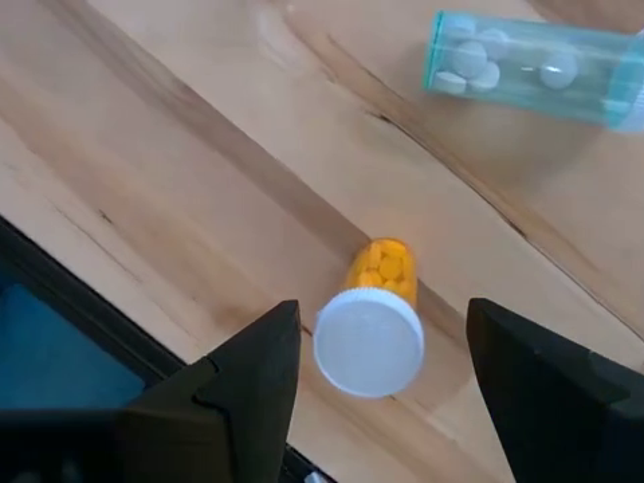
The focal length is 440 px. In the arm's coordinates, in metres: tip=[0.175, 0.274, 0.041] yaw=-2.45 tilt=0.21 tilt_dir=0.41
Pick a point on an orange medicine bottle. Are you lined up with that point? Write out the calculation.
Orange medicine bottle: pixel (374, 322)
Where the gripper would land: (389, 316)
Gap right in the picture ≈ -0.002 m
Gap up in the picture ≈ 0.002 m
Picture right, in the arm's axes = (cos(yaw), sin(yaw)) = (cos(-2.45), sin(-2.45)) = (-0.770, -0.638)
Picture up, in the arm's axes = (-sin(yaw), cos(yaw)) = (0.638, -0.770)
Move = gap right × picture right + gap up × picture up = -0.002 × (-0.770, -0.638) + 0.002 × (0.638, -0.770) = (0.003, 0.000) m
Goal = tip + move = (0.175, 0.274) + (0.003, 0.000) = (0.178, 0.274) m
Distance to move = √(0.003² + 0.000²) = 0.003 m
Lined up (within 0.02 m)? 0.003 < 0.02, so yes
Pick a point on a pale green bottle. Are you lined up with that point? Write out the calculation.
Pale green bottle: pixel (542, 61)
Where the gripper would land: (389, 316)
Gap right in the picture ≈ 0.037 m
Gap up in the picture ≈ 0.064 m
Picture right, in the arm's axes = (cos(yaw), sin(yaw)) = (cos(-2.45), sin(-2.45)) = (-0.770, -0.638)
Picture up, in the arm's axes = (-sin(yaw), cos(yaw)) = (0.638, -0.770)
Move = gap right × picture right + gap up × picture up = 0.037 × (-0.770, -0.638) + 0.064 × (0.638, -0.770) = (0.012, -0.073) m
Goal = tip + move = (0.175, 0.274) + (0.012, -0.073) = (0.187, 0.201) m
Distance to move = √(0.012² + (-0.073)²) = 0.074 m
Lined up (within 0.02 m)? 0.074 ≥ 0.02, so no
